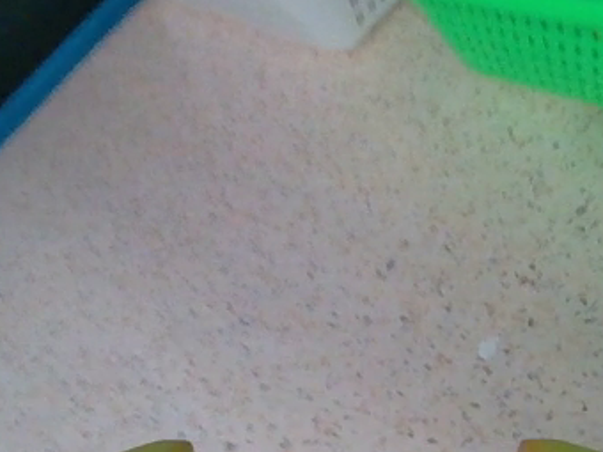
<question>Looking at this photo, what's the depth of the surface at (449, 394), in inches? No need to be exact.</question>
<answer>about 10 in</answer>
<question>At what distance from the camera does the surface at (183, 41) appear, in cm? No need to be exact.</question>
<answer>about 53 cm</answer>
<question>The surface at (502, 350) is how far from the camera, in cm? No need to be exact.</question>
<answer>about 26 cm</answer>
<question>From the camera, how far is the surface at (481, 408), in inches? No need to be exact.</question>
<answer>about 10 in</answer>
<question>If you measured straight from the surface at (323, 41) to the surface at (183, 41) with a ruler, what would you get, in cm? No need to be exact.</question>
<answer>about 16 cm</answer>
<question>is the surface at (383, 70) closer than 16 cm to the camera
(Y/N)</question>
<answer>N</answer>
